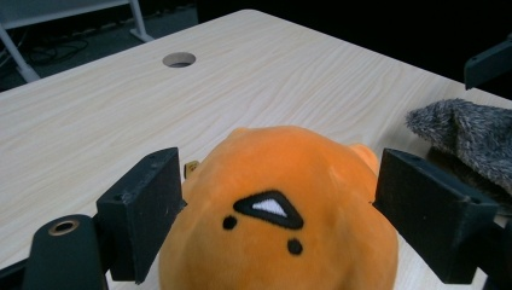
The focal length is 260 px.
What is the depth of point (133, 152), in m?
0.264
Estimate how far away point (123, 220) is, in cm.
6.2
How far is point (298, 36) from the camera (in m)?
0.469
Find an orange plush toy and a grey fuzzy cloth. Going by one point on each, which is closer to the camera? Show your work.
Orange plush toy: pixel (279, 227), depth ≈ 10.5 cm
Grey fuzzy cloth: pixel (466, 128), depth ≈ 20.7 cm
Comparison: 10.5 < 20.7
Closer to the camera: orange plush toy
